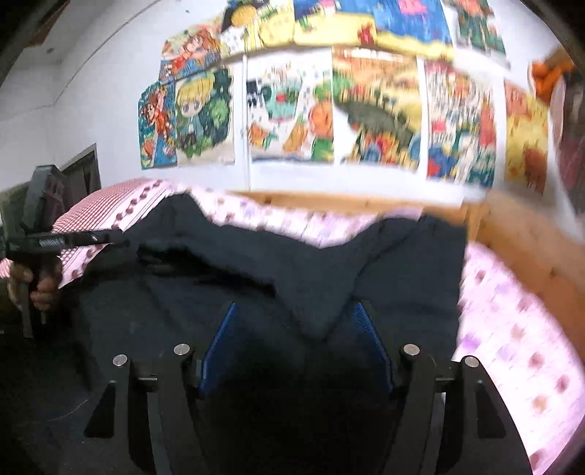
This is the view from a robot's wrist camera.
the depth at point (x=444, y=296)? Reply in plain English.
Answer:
Looking through the camera, point (x=444, y=296) is about 0.18 m away.
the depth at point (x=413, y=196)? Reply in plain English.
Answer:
Looking through the camera, point (x=413, y=196) is about 0.59 m away.
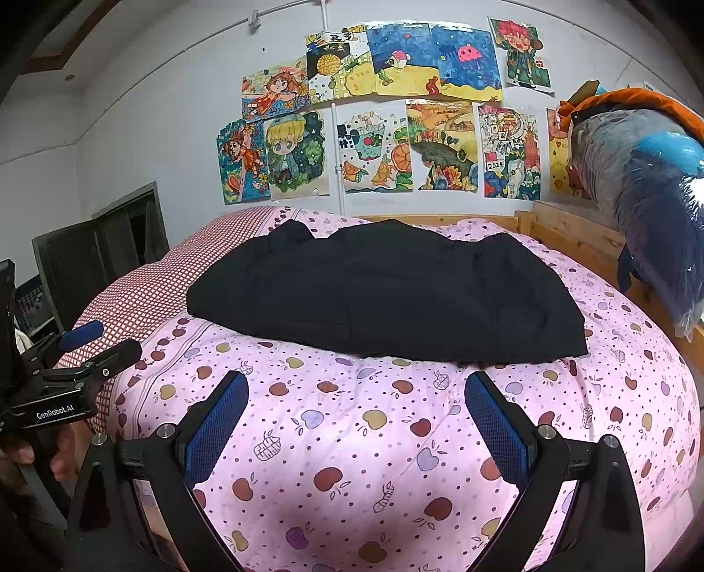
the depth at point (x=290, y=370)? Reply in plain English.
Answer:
Looking through the camera, point (x=290, y=370) is about 0.27 m away.
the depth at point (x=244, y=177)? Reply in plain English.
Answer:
Looking through the camera, point (x=244, y=177) is about 1.02 m away.
